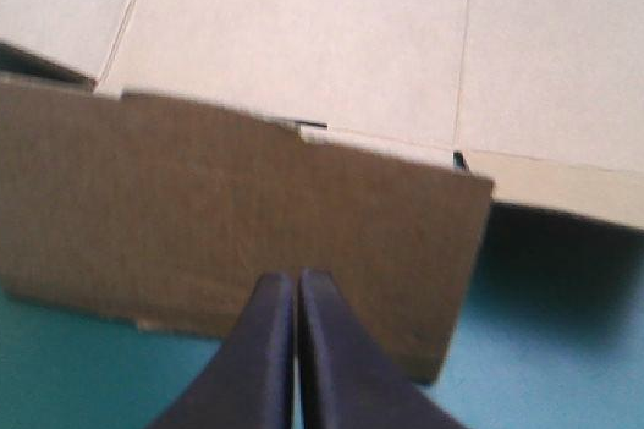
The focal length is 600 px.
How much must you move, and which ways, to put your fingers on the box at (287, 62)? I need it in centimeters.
0.1 centimetres to the left; 0.9 centimetres up; 20.1 centimetres forward
